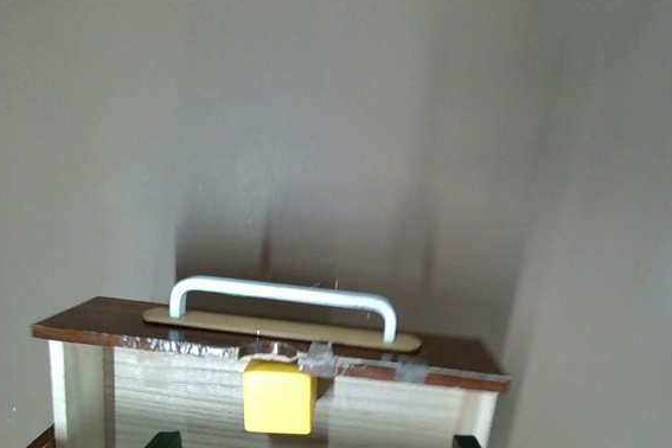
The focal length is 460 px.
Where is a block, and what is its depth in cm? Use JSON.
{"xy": [279, 397], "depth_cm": 33.5}
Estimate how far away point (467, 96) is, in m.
0.429
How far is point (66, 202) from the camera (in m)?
0.474
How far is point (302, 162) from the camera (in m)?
0.453
